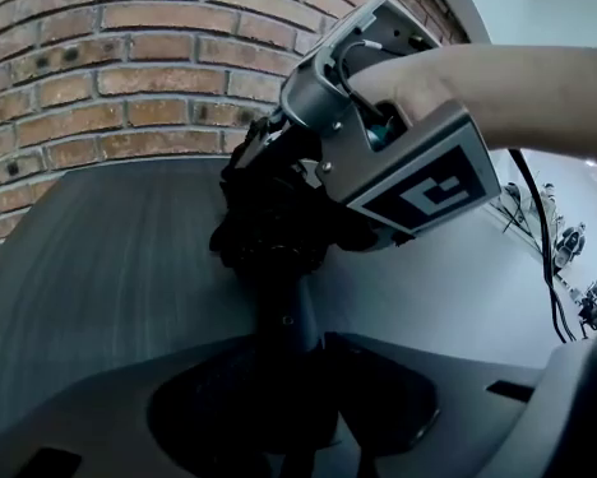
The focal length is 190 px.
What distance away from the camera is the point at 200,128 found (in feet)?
1.07

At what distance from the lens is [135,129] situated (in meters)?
0.26

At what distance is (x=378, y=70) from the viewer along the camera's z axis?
0.07 meters

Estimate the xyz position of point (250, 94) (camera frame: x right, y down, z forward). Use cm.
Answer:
(-9.6, -29.3, 33.3)

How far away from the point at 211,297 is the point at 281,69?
44.2cm

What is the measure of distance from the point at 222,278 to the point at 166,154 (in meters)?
0.33

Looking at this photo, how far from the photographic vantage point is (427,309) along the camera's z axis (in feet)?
0.58

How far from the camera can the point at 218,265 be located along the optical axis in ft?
0.51

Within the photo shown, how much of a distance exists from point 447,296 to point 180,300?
0.28 m

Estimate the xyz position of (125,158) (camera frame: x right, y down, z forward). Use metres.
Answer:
(-0.329, -0.156, 0.278)

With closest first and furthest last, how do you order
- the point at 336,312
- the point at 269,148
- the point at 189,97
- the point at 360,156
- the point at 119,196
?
the point at 360,156, the point at 269,148, the point at 336,312, the point at 119,196, the point at 189,97

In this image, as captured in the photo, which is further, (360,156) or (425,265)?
(425,265)

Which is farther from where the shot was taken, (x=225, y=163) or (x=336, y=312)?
(x=225, y=163)

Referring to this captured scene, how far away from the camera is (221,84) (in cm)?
29.5

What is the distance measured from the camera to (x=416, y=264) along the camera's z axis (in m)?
0.24

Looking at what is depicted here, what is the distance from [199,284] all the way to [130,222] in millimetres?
120

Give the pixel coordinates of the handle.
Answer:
(288,310)

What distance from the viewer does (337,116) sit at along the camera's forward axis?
3.22 inches
